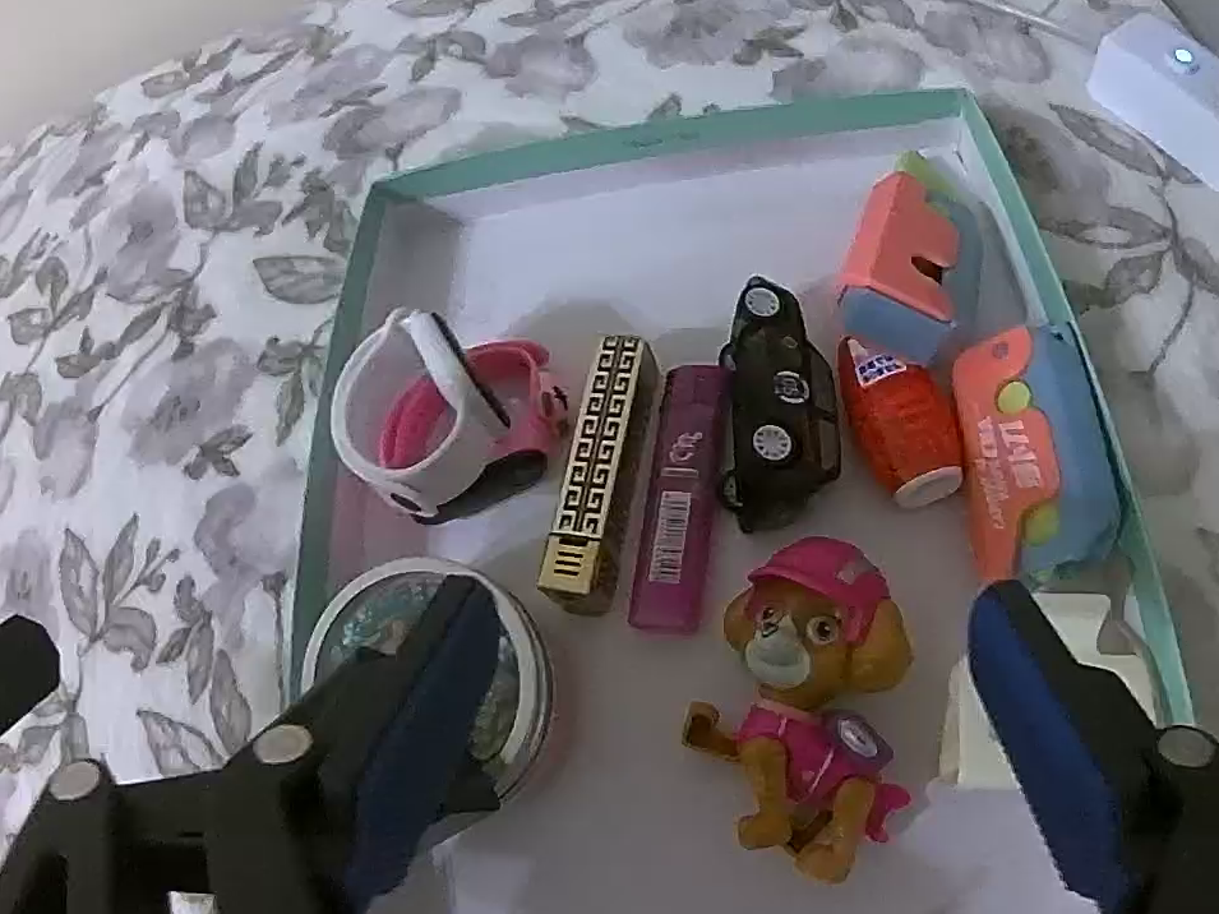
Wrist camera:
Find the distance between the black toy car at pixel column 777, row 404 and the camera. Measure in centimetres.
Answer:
20.7 centimetres.
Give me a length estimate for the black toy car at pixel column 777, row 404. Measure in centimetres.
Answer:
6.9 centimetres.
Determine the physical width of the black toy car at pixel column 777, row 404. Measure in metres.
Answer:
0.030 metres.
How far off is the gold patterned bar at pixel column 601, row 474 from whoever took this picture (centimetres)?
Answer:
21.4 centimetres.
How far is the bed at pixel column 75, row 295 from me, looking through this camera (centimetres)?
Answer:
31.8 centimetres.
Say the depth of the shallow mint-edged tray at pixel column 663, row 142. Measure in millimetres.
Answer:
280 millimetres.
